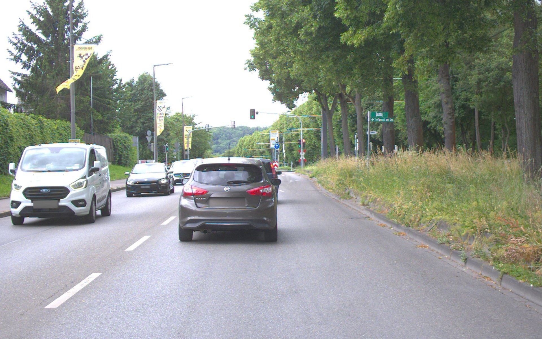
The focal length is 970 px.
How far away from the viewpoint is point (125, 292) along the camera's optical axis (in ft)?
36.0

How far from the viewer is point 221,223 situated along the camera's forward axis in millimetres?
16365

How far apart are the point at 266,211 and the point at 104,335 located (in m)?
8.39

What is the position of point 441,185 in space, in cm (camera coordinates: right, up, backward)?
(410, -47, -2306)

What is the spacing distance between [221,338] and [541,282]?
13.9 feet

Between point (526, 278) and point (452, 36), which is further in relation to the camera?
point (452, 36)

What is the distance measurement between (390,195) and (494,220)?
464 inches

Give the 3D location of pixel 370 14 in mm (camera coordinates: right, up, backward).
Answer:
(2438, 3641, -23368)

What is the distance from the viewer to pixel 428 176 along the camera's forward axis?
24.0m

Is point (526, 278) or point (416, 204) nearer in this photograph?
point (526, 278)

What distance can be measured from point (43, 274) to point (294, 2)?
1911 centimetres

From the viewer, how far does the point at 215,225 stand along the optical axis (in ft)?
53.6

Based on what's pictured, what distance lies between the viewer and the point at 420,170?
2584cm

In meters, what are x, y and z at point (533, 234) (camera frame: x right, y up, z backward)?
(3.26, -0.83, -11.91)

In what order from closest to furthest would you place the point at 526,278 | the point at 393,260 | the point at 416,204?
the point at 526,278, the point at 393,260, the point at 416,204

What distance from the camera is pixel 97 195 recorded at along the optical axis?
23.5 m

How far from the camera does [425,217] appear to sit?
19473 millimetres

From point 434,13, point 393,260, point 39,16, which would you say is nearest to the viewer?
point 393,260

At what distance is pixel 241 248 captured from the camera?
1636 centimetres

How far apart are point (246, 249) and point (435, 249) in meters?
3.19

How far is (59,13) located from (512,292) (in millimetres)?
68090

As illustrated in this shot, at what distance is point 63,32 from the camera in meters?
75.4
